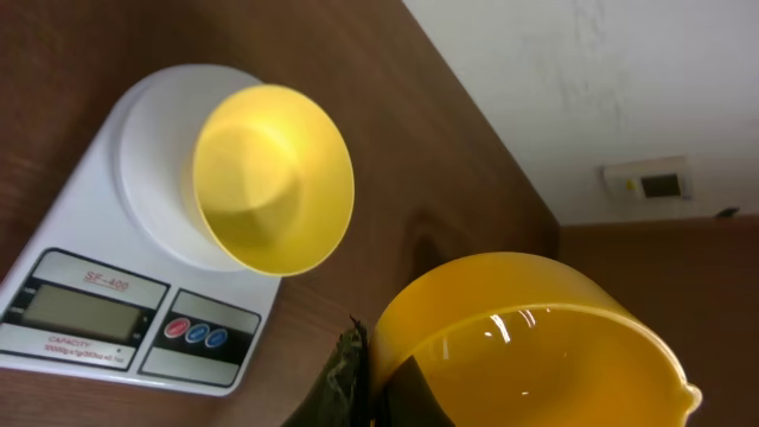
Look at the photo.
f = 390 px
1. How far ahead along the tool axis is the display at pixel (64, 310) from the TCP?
0.092 metres
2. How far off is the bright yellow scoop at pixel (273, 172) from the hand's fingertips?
0.216 metres
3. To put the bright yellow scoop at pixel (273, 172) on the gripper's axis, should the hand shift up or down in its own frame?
Down
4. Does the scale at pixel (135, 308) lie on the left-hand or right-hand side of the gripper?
Left
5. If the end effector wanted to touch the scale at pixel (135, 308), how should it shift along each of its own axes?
0.148 metres left / 0.082 metres down / 0.112 metres forward
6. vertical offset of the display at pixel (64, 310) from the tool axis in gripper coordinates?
0.066 metres down
